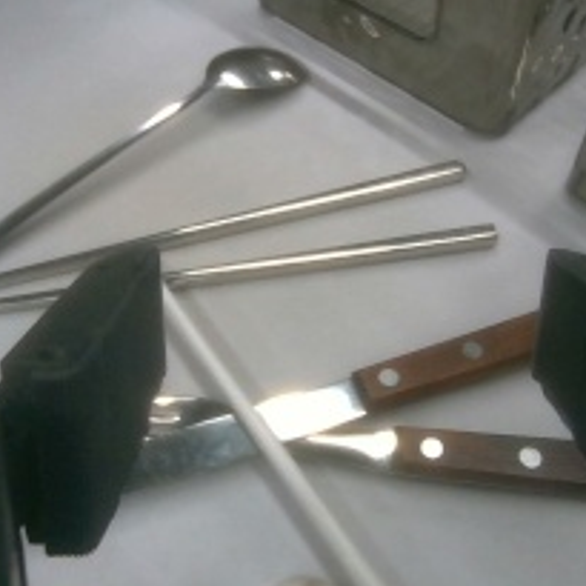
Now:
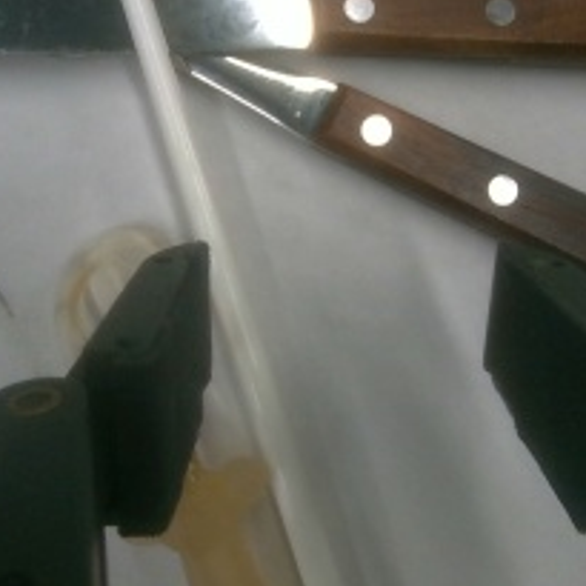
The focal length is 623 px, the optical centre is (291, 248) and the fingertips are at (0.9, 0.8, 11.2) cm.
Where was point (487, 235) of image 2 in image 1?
[534, 494]
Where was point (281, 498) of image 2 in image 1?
out of view
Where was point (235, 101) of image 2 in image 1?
[332, 462]
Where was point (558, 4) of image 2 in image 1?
[504, 333]
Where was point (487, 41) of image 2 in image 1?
[472, 369]
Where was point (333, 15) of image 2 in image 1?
[374, 387]
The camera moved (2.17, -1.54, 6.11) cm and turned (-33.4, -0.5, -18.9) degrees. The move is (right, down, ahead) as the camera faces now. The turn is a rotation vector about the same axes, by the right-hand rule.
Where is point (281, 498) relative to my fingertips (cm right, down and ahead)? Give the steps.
Match in image 1: out of view, so can't triangulate
Estimated depth ≈ 12.5 cm
Right of the camera = (x - centre x) × depth / focal length = (281 - 291) × 12.5 / 623 = -0.2 cm
Down from the camera = (y - centre y) × depth / focal length = (498 - 248) × 12.5 / 623 = 5.0 cm
From the fingertips = (right, down, depth) - fingertips = (-0.2, 5.0, 12.5) - (0.9, 0.8, 11.2) = (-1.1, 4.2, 1.3) cm
Between the fingers? no
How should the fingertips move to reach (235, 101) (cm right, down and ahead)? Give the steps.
Match in image 1: (332, 462)
Lens distortion: small
Without the rotation = (332, 462) rotated by (33.4, 0.5, 18.9) degrees = (327, 97)
Shift in x = 327 - 235 = 92 px
Pixels from centre = 327 - 291 = 36 px
Depth = (focal length × move right - pixels from centre × move ahead) / shift = (623 × 2.17 - 36 × 6.11) / 92 = (1351.91 - 219.96) / 92 = 1131.95 / 92 = 12.3 cm
Right of the camera = (x - centre x) × depth / focal length = (235 - 291) × 12.3 / 623 = -1.1 cm
Down from the camera = (y - centre y) × depth / focal length = (101 - 248) × 12.3 / 623 = -2.9 cm
From the fingertips = (right, down, depth) - fingertips = (-1.1, -2.9, 12.3) - (0.9, 0.8, 11.2) = (-2.0, -3.7, 1.1) cm
Between the fingers? no
